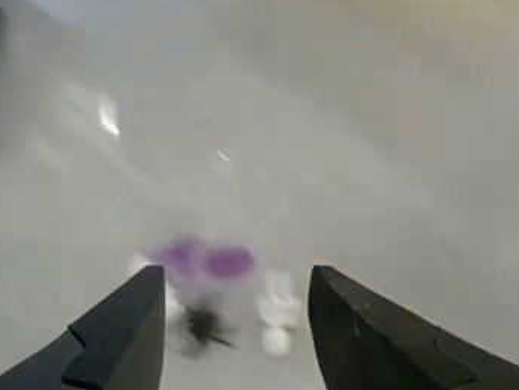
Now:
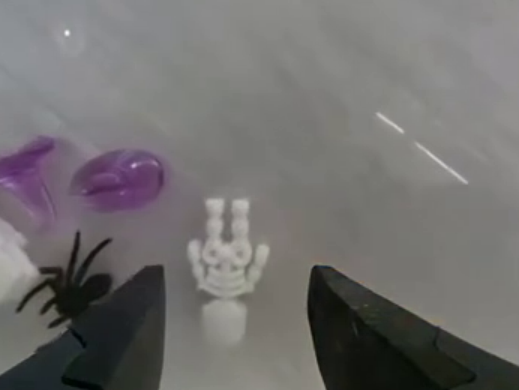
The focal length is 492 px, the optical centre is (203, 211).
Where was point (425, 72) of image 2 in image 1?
[391, 209]
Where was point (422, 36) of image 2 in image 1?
[388, 190]
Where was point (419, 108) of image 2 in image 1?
[388, 228]
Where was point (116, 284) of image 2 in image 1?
[220, 320]
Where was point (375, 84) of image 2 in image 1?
[363, 215]
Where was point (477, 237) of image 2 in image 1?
[427, 304]
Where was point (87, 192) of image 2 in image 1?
[209, 268]
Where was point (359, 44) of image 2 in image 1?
[354, 194]
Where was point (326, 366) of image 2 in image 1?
on the gripper
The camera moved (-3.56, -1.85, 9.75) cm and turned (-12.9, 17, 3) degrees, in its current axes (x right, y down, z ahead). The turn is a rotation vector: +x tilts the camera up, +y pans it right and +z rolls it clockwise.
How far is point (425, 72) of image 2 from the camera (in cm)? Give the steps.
In image 1: (391, 209)
Lens distortion: small
Corrected for the turn = (391, 209) rotated by (12.9, -17, -3) degrees = (236, 93)
Parallax in x = 236 - 425 = -189 px
Pixels from centre = 236 - 203 = 33 px
Depth = (focal length · move right - pixels from centre · move ahead) / parallax = (492 · (-3.56) - 33 · 9.75) / (-189) = (-1751.52 - 321.75) / (-189) = -2073.27 / (-189) = 11.0 cm
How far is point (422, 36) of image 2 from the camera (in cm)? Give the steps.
In image 1: (388, 190)
Lens distortion: small
Corrected for the turn = (388, 190) rotated by (12.9, -17, -3) degrees = (233, 74)
Parallax in x = 233 - 422 = -189 px
Pixels from centre = 233 - 203 = 30 px
Depth = (focal length · move right - pixels from centre · move ahead) / parallax = (492 · (-3.56) - 30 · 9.75) / (-189) = (-1751.52 - 292.5) / (-189) = -2044.02 / (-189) = 10.8 cm
